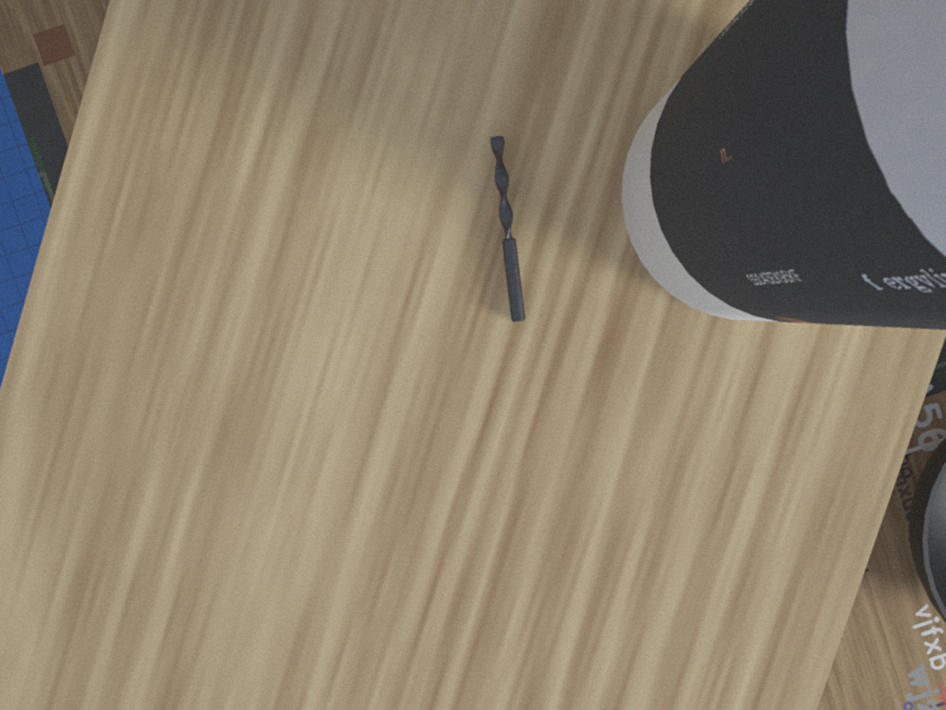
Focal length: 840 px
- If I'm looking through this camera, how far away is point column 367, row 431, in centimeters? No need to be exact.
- 25 cm.
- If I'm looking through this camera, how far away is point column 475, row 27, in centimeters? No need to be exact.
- 25 cm.
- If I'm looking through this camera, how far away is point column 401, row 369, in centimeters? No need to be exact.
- 25 cm.
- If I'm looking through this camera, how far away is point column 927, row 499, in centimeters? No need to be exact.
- 52 cm.
